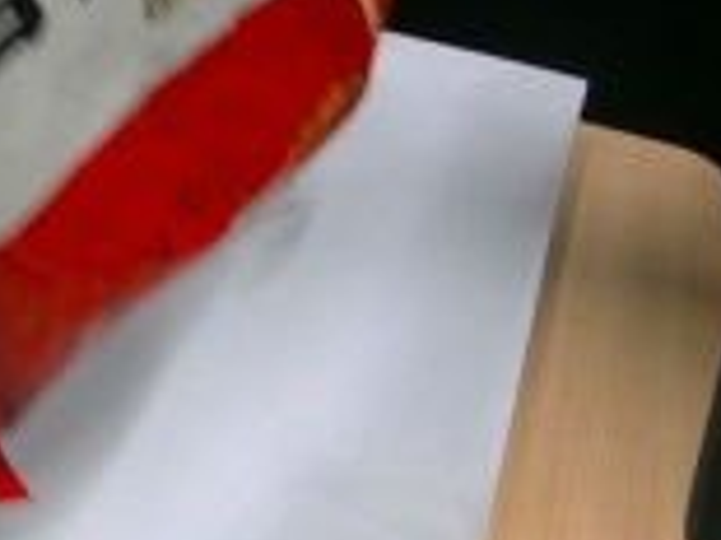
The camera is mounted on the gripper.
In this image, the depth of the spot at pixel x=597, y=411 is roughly 35.9 cm.
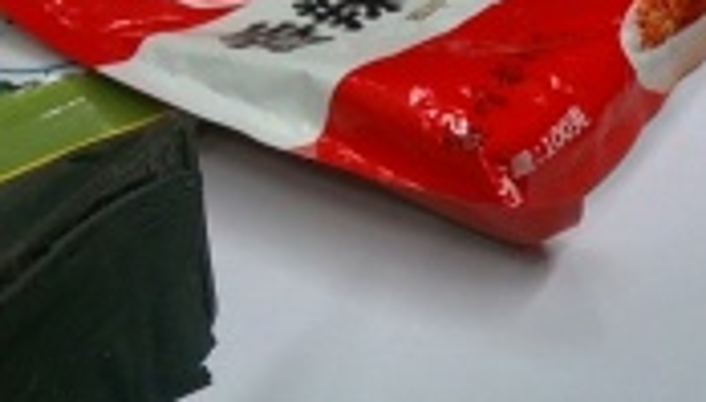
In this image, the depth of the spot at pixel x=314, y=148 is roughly 20.1 cm.
